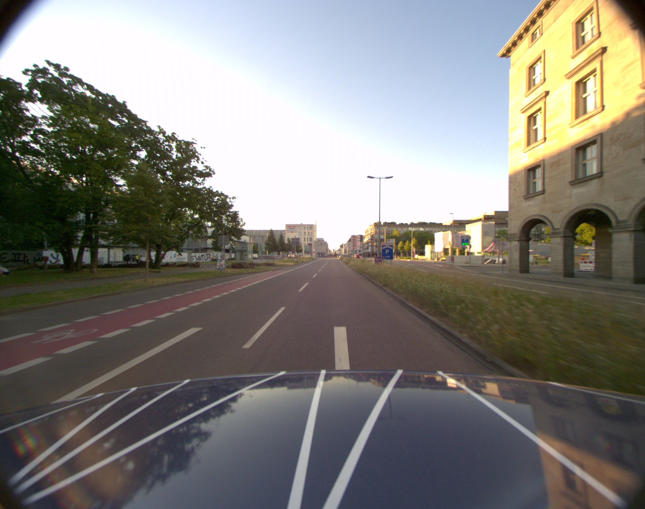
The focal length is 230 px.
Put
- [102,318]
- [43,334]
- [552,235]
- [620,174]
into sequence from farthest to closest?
[552,235]
[620,174]
[102,318]
[43,334]

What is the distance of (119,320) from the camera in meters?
6.35

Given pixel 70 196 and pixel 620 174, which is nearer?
pixel 620 174

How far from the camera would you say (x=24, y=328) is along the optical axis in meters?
5.83

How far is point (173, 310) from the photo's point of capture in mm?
7311

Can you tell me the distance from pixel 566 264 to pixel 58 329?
25400mm

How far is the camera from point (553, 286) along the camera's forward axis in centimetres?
1314

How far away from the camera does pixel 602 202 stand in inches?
523

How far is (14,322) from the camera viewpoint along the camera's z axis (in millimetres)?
6377

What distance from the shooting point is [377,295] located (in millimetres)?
9054

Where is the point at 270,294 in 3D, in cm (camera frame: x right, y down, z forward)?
(-237, 164, 1002)

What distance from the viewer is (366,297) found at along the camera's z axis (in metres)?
8.63

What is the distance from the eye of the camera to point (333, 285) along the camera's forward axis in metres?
12.2

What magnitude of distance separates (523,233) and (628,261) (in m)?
7.29

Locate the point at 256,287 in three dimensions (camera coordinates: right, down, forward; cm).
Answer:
(-363, 163, 1221)

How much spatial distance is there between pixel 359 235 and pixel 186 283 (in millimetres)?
34961

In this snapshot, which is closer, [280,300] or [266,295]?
[280,300]

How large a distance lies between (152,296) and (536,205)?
26.1 m

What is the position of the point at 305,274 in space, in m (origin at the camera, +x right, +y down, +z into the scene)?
(-1.60, 1.47, 19.37)

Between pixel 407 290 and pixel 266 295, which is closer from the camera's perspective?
pixel 407 290

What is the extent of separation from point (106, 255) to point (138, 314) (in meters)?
42.4

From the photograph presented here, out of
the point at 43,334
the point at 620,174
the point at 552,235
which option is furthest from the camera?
the point at 552,235

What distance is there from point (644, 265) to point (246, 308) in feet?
65.5
